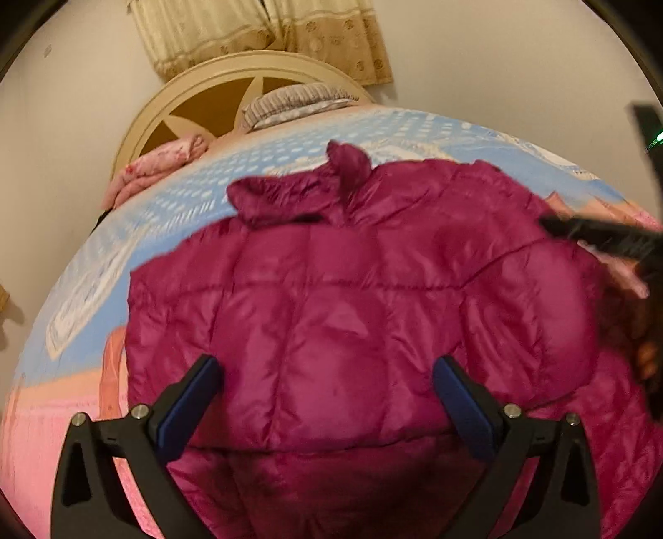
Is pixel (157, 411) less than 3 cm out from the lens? No
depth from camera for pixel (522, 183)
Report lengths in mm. 289
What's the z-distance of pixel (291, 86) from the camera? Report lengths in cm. 116.2
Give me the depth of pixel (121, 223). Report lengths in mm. 579
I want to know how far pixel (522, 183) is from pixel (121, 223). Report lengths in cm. 97.0
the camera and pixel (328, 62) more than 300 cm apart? No
